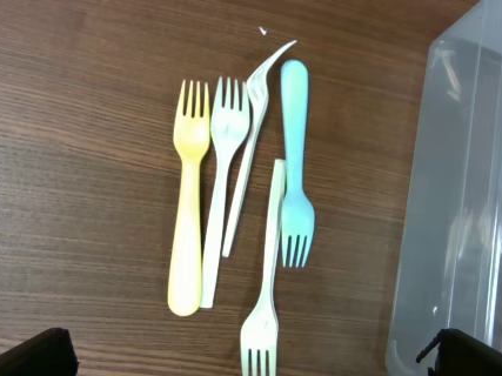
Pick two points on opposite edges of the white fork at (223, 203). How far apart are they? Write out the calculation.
Real size ≈ 13.8 cm
Edge pixels: (218, 269), (233, 83)
Size in pixels = √((233 − 218)² + (269 − 83)²) = 187 px
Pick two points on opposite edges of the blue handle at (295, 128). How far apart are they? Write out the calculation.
Real size ≈ 10.0 cm
Edge pixels: (295, 60), (295, 188)
Size in pixels = 188 − 60 = 128 px
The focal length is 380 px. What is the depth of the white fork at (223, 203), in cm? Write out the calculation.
Depth = focal length × real size / size in pixels = 380 × 13.8 / 187 = 28.0 cm
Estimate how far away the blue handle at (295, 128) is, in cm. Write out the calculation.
Depth = focal length × real size / size in pixels = 380 × 10.0 / 128 = 29.7 cm
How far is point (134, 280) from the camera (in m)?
0.251
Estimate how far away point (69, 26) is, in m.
0.260
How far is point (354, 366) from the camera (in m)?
0.284
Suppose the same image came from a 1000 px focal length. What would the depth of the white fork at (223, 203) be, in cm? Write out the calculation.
Depth = focal length × real size / size in pixels = 1000 × 13.8 / 187 = 73.8 cm
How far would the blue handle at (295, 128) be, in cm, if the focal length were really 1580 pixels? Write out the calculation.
Depth = focal length × real size / size in pixels = 1580 × 10.0 / 128 = 123.4 cm
